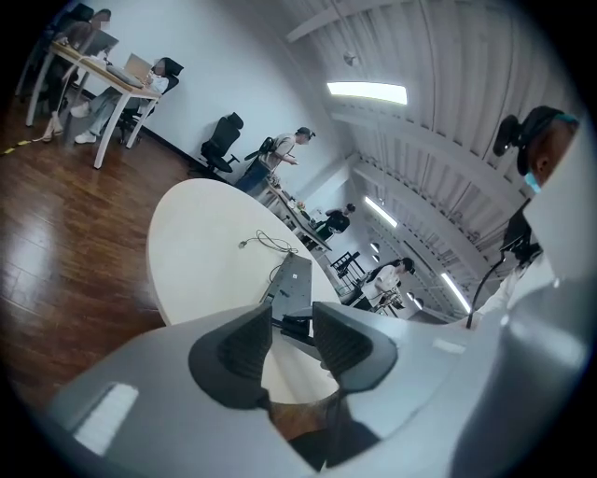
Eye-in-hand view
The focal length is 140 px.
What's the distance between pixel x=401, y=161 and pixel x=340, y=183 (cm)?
167 cm

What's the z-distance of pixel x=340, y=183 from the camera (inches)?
137 in

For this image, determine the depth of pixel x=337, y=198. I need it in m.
3.91 m

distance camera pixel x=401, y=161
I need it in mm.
1955 mm

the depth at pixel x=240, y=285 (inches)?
11 in

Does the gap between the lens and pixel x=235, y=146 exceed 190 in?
no

